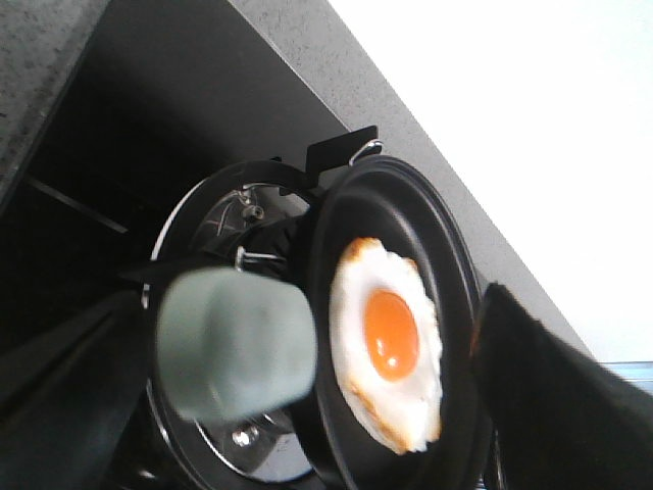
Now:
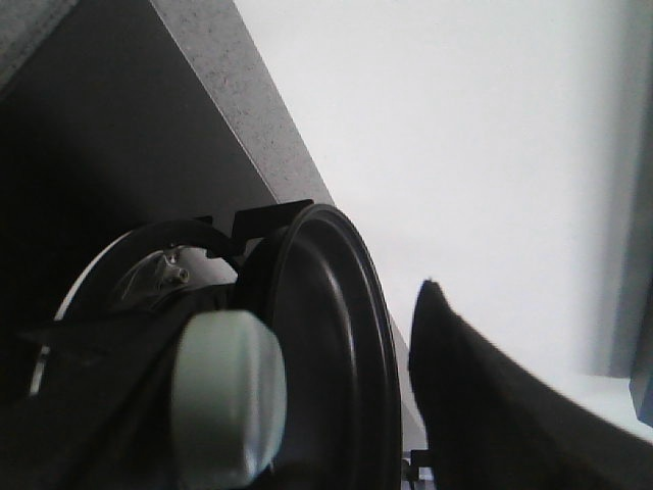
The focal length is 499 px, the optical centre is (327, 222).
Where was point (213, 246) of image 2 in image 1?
[287, 182]
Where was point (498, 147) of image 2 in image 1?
[595, 31]
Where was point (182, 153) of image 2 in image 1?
[249, 100]
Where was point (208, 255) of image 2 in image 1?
[281, 193]
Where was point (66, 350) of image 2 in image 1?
[161, 285]
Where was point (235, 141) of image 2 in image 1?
[302, 79]
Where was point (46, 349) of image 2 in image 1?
[147, 286]
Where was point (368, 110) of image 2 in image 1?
[441, 18]
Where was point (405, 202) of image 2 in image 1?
[497, 110]
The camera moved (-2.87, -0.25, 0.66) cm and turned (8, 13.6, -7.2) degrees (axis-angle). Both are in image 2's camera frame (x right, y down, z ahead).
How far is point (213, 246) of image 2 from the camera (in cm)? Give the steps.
Match in image 1: (287, 182)
Lens distortion: small
With the camera's turn undone = (287, 182) rotated by (-8, -13.6, 7.2) degrees = (165, 239)
Disparity in x = 165 - 213 = -48 px
Pixels from centre = 165 - 327 = -162 px
Depth = (focal length × move right - pixels from centre × move ahead) / disparity = (499 × (-2.87) - (-162) × 0.66) / (-48) = (-1432.13 - (-106.92)) / (-48) = -1325.21 / (-48) = 27.6 cm
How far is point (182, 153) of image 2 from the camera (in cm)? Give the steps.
Match in image 1: (249, 100)
Lens distortion: small
With the camera's turn undone = (249, 100) rotated by (-8, -13.6, 7.2) degrees = (137, 150)
Disparity in x = 137 - 182 = -45 px
Pixels from centre = 137 - 327 = -190 px
Depth = (focal length × move right - pixels from centre × move ahead) / disparity = (499 × (-2.87) - (-190) × 0.66) / (-45) = (-1432.13 - (-125.4)) / (-45) = -1306.73 / (-45) = 29.0 cm
